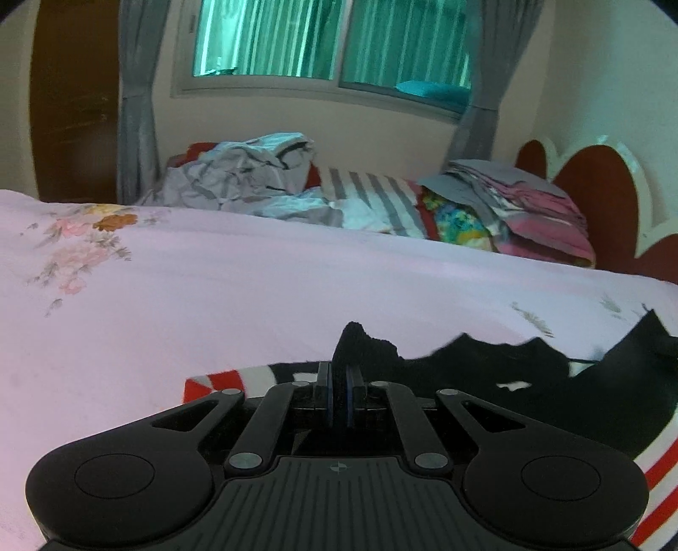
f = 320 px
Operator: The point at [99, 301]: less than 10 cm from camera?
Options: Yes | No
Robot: No
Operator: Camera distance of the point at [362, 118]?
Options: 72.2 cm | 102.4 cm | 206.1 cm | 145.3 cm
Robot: 145.3 cm
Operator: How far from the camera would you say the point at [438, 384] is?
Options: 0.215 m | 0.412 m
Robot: 0.215 m
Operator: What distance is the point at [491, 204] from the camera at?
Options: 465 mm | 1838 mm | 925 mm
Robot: 925 mm
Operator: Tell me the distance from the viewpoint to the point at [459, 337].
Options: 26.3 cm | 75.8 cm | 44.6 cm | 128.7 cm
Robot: 26.3 cm
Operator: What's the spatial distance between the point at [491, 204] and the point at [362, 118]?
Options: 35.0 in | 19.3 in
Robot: 35.0 in
